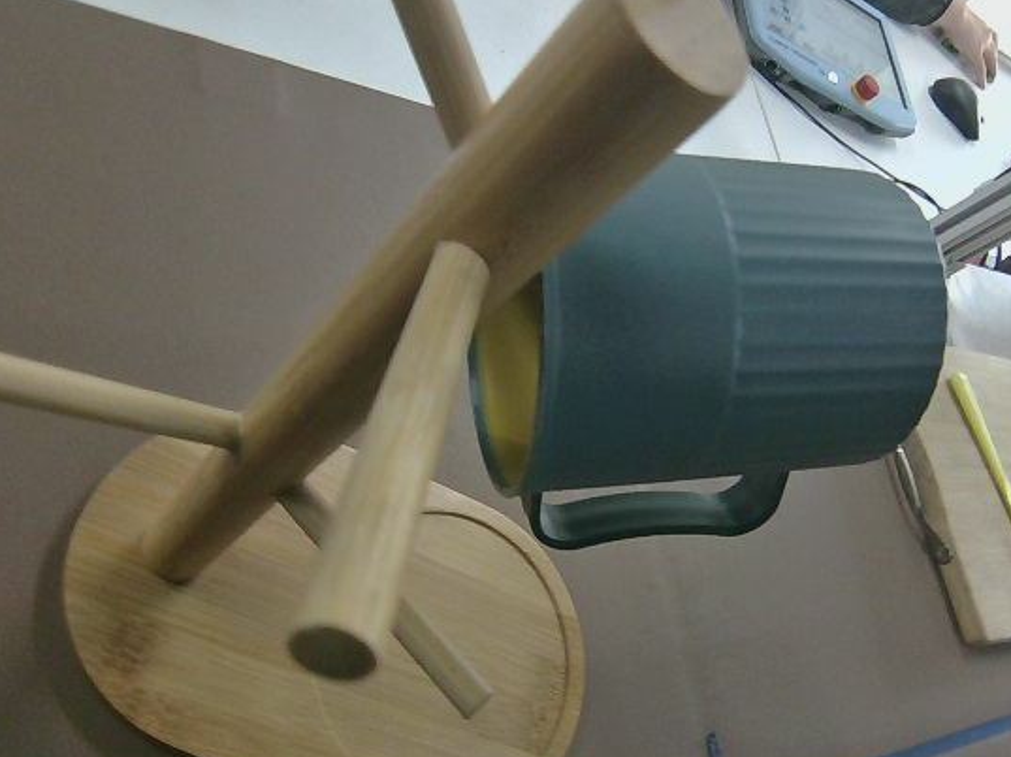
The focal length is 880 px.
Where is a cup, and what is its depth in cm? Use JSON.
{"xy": [742, 326], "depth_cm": 18.1}
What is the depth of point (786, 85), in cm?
101.0
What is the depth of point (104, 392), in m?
0.200
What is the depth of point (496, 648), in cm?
38.3
